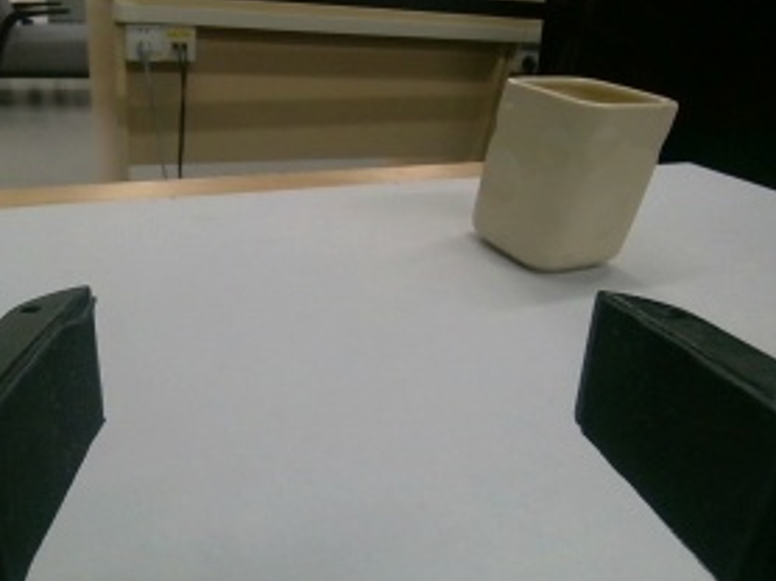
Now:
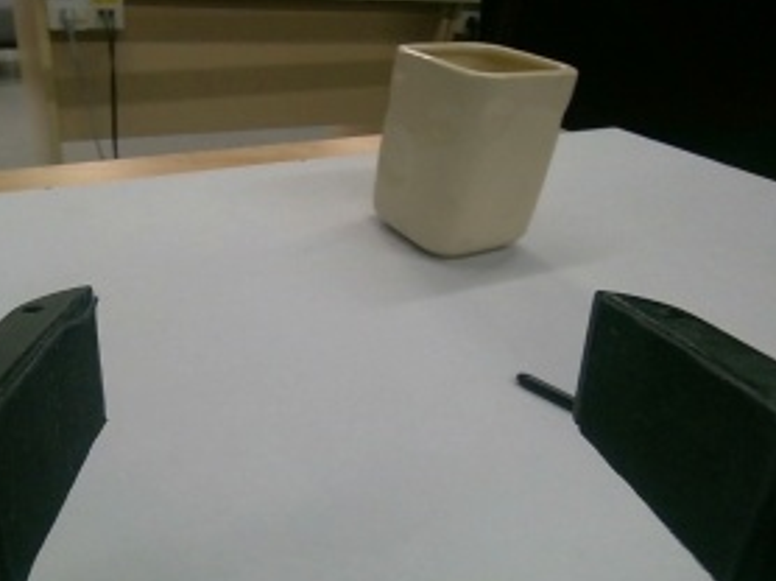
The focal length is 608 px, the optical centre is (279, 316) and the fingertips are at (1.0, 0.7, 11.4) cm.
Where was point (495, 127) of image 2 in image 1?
[602, 152]
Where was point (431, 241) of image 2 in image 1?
[531, 256]
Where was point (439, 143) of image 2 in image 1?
[547, 166]
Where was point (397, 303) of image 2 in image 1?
[488, 313]
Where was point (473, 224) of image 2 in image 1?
[573, 242]
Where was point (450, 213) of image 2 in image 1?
[552, 231]
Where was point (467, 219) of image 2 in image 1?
[569, 236]
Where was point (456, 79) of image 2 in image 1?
[567, 108]
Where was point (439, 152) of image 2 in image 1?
[546, 174]
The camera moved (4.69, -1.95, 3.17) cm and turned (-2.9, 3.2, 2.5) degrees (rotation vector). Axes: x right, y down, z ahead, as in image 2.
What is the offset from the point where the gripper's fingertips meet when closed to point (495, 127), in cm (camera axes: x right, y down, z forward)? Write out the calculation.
Match in image 1: (602, 152)
Lens distortion: small
Corrected for the turn = (602, 152) rotated by (2.9, -3.2, -2.5) degrees = (556, 110)
Parallax in x = 556 − 495 = 61 px
Pixels from centre = 556 − 279 = 277 px
Depth = (focal length × move right − pixels from centre × move ahead) ÷ parallax = (608 × 4.69 − 277 × 3.17) ÷ 61 = (2851.52 − 878.09) ÷ 61 = 1973.43 ÷ 61 = 32.4 cm
Right of the camera = (x − centre x) × depth ÷ focal length = (495 − 279) × 32.4 ÷ 608 = 11.5 cm
Down from the camera = (y − centre y) × depth ÷ focal length = (127 − 316) × 32.4 ÷ 608 = -10.1 cm
From the fingertips = (right, down, depth) − fingertips = (11.5, -10.1, 32.4) − (1.0, 0.7, 11.4) = (10.5, -10.8, 21.0) cm
Between the fingers? no
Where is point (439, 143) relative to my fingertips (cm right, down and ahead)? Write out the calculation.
Match in image 1: (547, 166)
Lens distortion: small
Corrected for the turn = (547, 166) rotated by (2.9, -3.2, -2.5) degrees = (504, 126)
Parallax in x = 504 − 439 = 65 px
Pixels from centre = 504 − 279 = 225 px
Depth = (focal length × move right − pixels from centre × move ahead) ÷ parallax = (608 × 4.69 − 225 × 3.17) ÷ 65 = (2851.52 − 713.25) ÷ 65 = 2138.27 ÷ 65 = 32.9 cm
Right of the camera = (x − centre x) × depth ÷ focal length = (439 − 279) × 32.9 ÷ 608 = 8.7 cm
Down from the camera = (y − centre y) × depth ÷ focal length = (143 − 316) × 32.9 ÷ 608 = -9.4 cm
From the fingertips = (right, down, depth) − fingertips = (8.7, -9.4, 32.9) − (1.0, 0.7, 11.4) = (7.7, -10.1, 21.5) cm
Between the fingers? no
